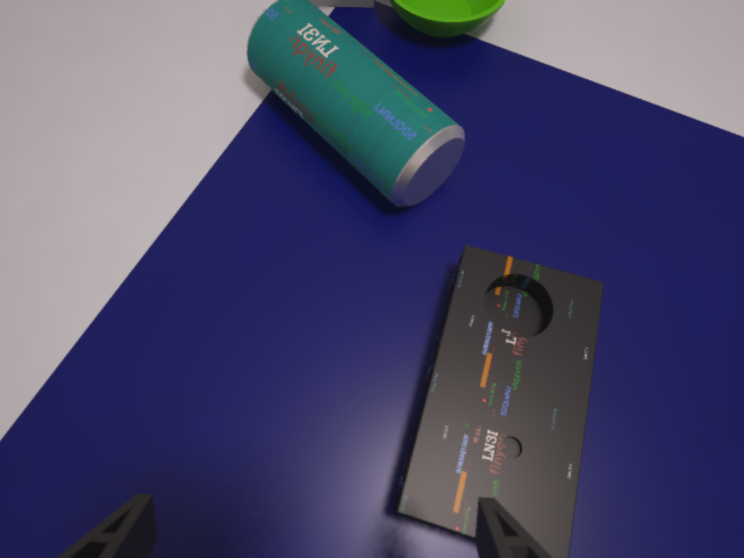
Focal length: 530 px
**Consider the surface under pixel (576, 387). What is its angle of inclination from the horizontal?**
0 degrees

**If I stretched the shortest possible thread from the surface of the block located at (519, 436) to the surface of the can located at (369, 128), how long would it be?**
4.1 centimetres

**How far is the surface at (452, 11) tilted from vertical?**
90 degrees

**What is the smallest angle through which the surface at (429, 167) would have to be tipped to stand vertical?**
0 degrees

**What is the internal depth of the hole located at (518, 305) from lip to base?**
1.5 centimetres

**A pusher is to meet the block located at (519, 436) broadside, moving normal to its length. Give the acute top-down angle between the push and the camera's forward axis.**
73 degrees

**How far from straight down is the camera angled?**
24 degrees

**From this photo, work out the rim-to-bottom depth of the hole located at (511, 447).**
0.4 centimetres

